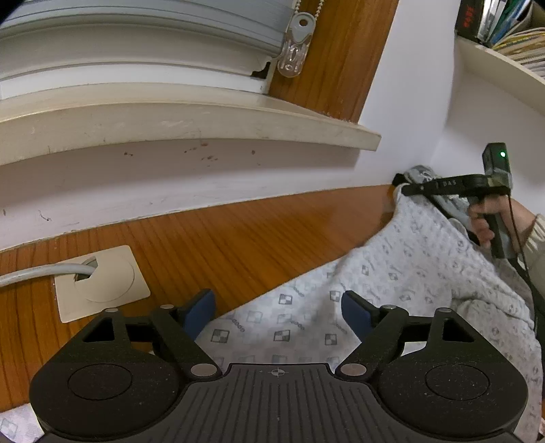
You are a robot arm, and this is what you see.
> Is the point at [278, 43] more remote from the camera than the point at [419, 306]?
Yes
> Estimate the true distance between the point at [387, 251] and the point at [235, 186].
179 mm
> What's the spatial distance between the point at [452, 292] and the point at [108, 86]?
392 mm
